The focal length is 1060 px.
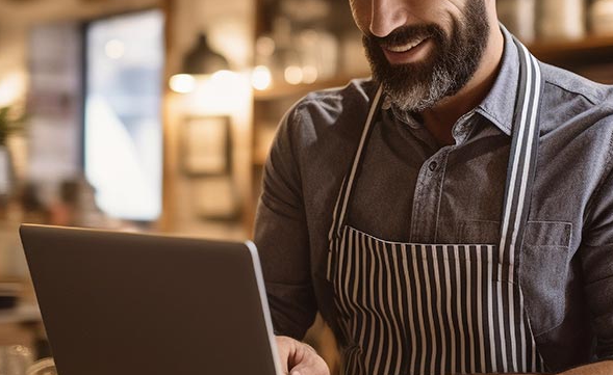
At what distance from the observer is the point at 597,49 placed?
147 inches

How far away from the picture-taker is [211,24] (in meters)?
5.55

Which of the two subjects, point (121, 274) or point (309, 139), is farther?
point (309, 139)

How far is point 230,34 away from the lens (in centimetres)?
544

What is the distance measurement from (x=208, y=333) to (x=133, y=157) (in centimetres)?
501

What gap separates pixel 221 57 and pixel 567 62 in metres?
1.84

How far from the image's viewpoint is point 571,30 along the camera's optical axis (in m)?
3.72

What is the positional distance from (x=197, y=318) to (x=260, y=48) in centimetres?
401

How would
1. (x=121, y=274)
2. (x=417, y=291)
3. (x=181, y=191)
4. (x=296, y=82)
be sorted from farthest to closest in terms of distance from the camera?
(x=181, y=191) > (x=296, y=82) > (x=417, y=291) > (x=121, y=274)

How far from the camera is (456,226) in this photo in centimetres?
147

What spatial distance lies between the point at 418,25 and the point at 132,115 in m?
4.65

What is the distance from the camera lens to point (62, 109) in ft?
20.2

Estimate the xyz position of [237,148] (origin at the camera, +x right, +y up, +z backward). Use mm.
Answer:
(-349, 201, -5410)

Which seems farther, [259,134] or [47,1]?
[47,1]

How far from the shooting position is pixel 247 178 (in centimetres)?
533

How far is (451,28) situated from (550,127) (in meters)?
0.19

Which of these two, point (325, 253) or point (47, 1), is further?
point (47, 1)

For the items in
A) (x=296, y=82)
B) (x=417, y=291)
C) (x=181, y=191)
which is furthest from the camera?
(x=181, y=191)

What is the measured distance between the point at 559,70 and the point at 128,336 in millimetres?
807

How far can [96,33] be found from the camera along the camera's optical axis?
20.0 feet

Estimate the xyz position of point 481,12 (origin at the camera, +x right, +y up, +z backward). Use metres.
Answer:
(0.25, 0.25, -1.49)

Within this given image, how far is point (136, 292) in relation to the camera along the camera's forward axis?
108cm

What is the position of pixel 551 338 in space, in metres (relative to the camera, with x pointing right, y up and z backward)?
(0.33, -0.20, -1.43)
